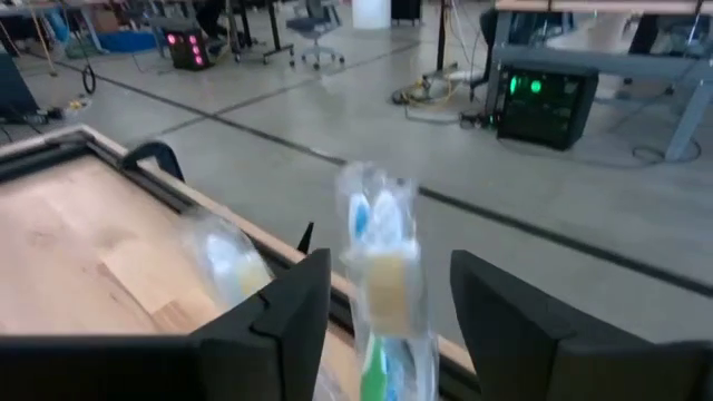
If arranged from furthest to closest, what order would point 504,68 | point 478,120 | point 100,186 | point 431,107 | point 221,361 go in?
point 431,107 → point 478,120 → point 504,68 → point 100,186 → point 221,361

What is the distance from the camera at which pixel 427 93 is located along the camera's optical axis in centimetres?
327.9

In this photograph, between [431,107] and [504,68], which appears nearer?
[504,68]

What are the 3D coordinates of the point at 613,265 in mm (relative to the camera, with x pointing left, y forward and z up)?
(-1062, 1482, -265)

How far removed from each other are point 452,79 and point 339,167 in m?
1.671

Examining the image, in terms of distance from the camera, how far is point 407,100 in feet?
10.472

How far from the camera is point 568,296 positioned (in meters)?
1.359

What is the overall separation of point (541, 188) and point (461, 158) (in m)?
0.528

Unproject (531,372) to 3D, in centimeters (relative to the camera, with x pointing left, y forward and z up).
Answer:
(-3.2, 6.5, -3.1)

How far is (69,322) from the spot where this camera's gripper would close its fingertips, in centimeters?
35.3

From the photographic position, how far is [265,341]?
56mm

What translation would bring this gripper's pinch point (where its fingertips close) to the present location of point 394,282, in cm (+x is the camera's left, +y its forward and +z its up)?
(-0.4, 2.9, -1.2)

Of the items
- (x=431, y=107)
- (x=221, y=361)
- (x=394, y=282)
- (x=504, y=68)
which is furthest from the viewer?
(x=431, y=107)

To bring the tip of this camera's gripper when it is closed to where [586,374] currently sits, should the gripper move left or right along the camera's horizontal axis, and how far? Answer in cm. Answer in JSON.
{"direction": "right", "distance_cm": 2.3}

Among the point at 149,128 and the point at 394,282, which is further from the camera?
the point at 149,128

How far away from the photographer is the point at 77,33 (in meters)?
4.834

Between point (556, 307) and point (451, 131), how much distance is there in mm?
2754

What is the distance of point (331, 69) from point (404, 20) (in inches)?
93.14

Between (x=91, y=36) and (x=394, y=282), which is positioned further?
(x=91, y=36)

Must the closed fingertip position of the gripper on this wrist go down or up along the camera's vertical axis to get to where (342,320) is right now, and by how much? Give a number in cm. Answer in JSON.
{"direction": "down", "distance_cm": 8.1}

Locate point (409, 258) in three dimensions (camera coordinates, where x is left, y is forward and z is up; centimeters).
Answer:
(-2.0, 13.7, -2.2)

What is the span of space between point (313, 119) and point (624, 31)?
225.5cm

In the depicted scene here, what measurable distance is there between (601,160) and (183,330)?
2.561m

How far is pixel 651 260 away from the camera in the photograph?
150.2 cm

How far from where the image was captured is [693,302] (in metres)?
1.308

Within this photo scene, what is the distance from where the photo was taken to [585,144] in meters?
2.418

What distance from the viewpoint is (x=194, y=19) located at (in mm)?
4391
